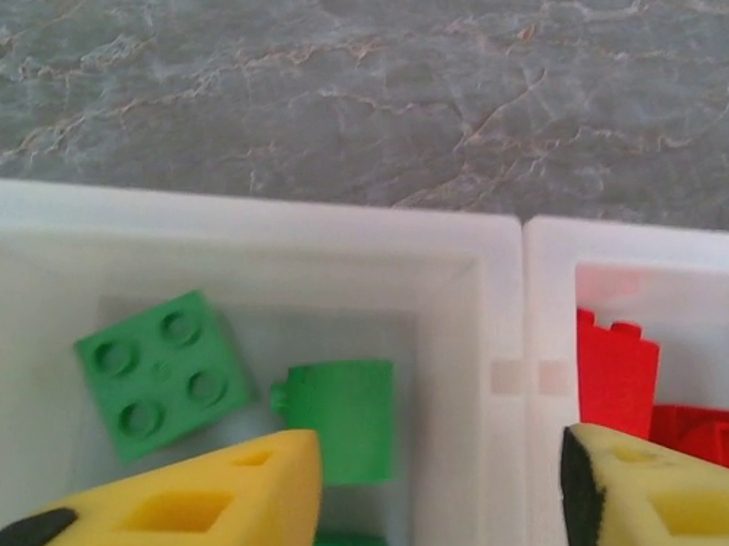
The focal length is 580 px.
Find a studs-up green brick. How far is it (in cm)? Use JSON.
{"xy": [163, 371], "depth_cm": 14.0}
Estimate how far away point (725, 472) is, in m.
0.073
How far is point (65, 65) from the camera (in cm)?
19.6
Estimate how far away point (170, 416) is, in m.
0.139
